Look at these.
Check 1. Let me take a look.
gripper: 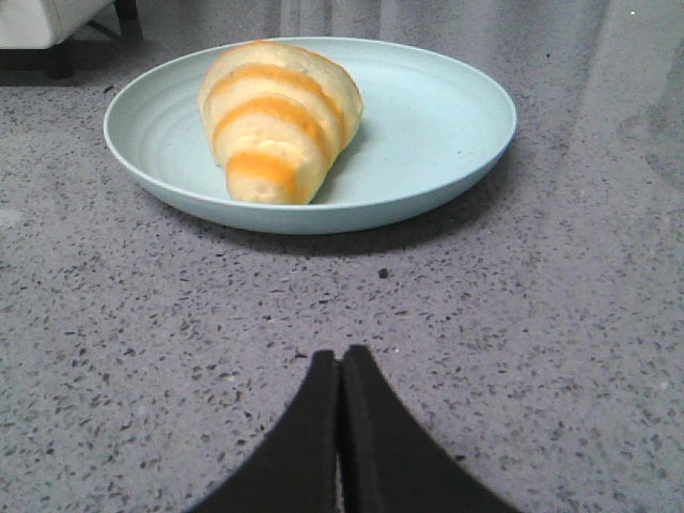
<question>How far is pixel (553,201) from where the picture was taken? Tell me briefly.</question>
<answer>The camera is 24.2 centimeters from pixel (553,201).</answer>
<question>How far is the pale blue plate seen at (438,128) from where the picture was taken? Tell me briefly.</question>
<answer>29.2 centimeters from the camera.</answer>
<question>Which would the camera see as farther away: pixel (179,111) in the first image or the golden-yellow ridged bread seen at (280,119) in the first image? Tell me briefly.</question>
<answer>Pixel (179,111) in the first image is more distant.</answer>
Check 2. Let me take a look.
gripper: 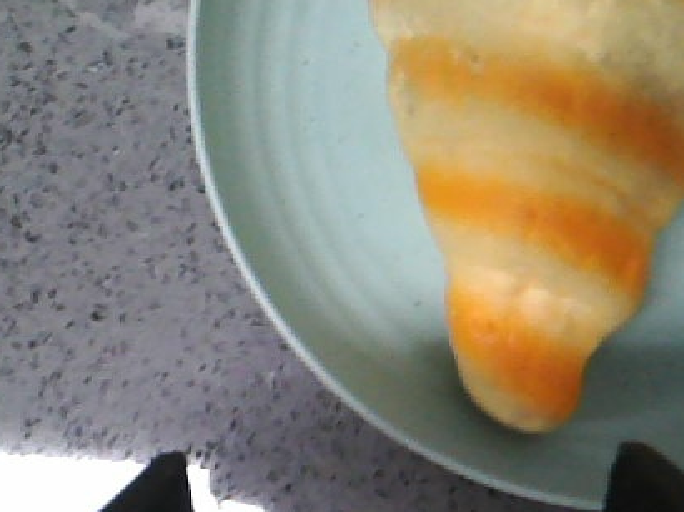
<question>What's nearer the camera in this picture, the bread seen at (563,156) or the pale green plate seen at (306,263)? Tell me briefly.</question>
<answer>The bread is closer.</answer>
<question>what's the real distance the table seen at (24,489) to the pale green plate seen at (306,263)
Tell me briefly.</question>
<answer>The distance is about 8.9 centimeters.</answer>
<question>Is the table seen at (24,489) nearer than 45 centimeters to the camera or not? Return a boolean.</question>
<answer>True</answer>
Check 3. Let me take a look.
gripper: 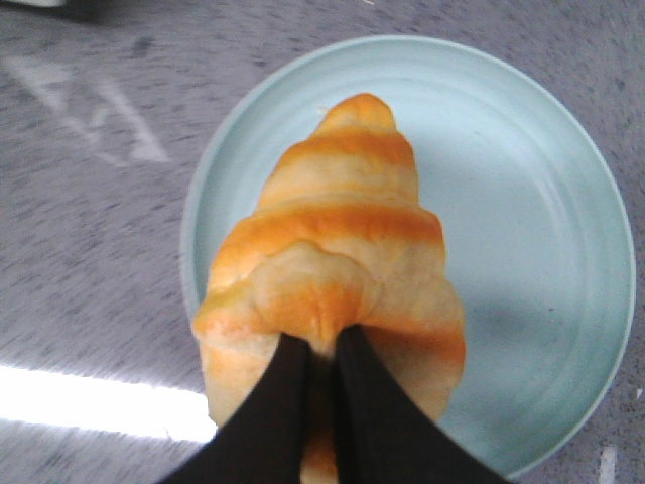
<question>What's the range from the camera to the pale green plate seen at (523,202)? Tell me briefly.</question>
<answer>That's 24.9 centimeters.</answer>
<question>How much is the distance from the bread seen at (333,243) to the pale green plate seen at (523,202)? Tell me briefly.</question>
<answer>Just about 16.1 centimeters.</answer>
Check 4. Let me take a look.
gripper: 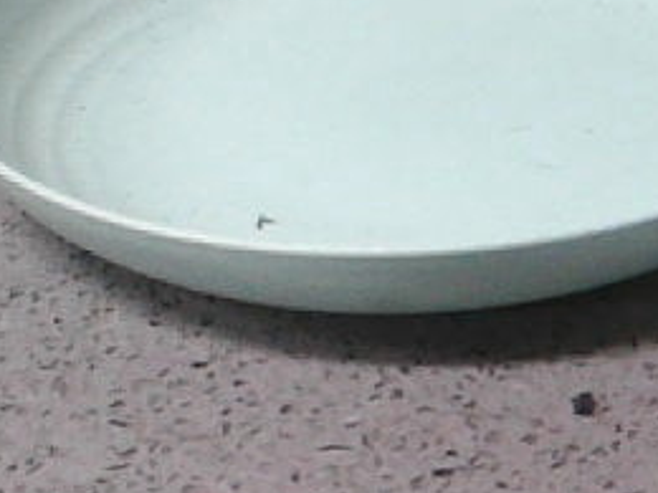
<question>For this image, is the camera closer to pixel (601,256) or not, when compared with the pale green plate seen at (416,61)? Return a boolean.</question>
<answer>True</answer>
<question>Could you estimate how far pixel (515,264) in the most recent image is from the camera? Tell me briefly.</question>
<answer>I'd say 19.2 centimeters.</answer>
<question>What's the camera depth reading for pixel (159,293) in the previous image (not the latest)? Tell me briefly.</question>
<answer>Somewhere near 22.4 centimeters.</answer>
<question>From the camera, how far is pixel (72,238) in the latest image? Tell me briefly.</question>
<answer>Roughly 22.1 centimeters.</answer>
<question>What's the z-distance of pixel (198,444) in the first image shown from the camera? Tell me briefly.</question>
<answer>It's 14.6 centimeters away.</answer>
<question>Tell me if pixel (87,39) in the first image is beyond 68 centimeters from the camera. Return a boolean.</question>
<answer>False</answer>
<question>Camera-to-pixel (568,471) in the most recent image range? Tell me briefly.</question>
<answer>About 18.5 centimeters.</answer>
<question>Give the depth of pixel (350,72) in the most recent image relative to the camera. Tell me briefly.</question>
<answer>Close to 29.7 centimeters.</answer>
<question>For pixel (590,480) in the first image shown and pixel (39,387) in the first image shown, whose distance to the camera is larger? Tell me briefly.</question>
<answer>I'd go with pixel (39,387) in the first image shown.</answer>
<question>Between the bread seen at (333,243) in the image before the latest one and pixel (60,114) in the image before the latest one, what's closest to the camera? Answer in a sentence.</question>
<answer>The closer one is the bread seen at (333,243) in the image before the latest one.</answer>
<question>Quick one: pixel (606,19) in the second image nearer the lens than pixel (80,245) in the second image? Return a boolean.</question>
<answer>True</answer>
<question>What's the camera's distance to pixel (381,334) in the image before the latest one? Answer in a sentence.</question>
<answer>The camera is 11.8 centimeters from pixel (381,334) in the image before the latest one.</answer>
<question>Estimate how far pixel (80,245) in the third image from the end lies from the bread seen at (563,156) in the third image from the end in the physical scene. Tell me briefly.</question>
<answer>Somewhere around 12.3 centimeters.</answer>
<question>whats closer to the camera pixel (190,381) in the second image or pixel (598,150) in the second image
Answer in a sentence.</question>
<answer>It looks like pixel (598,150) in the second image is nearer.</answer>
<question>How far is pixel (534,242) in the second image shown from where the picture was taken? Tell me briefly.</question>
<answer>It's roughly 16.6 centimeters from the lens.</answer>
